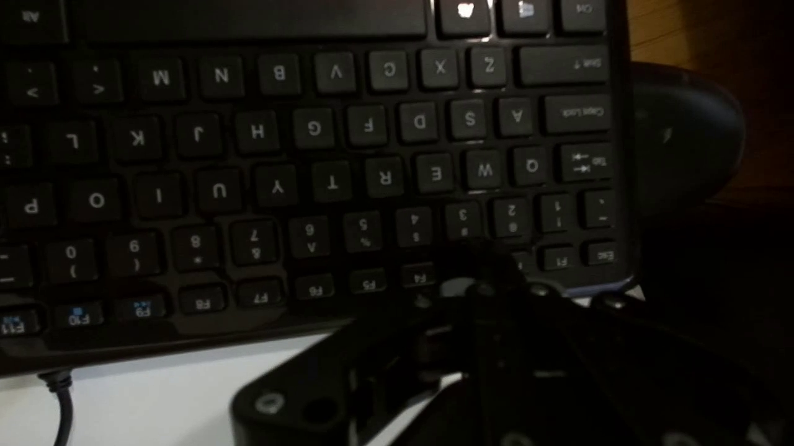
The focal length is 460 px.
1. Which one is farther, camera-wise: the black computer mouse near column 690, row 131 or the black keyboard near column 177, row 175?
The black computer mouse
